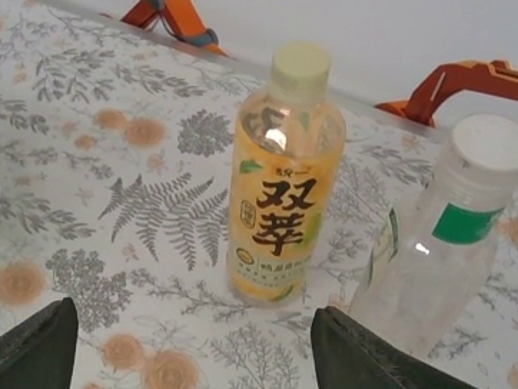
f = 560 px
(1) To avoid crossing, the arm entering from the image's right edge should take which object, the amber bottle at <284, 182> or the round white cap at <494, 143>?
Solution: The round white cap
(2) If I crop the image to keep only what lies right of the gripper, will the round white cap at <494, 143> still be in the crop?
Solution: Yes
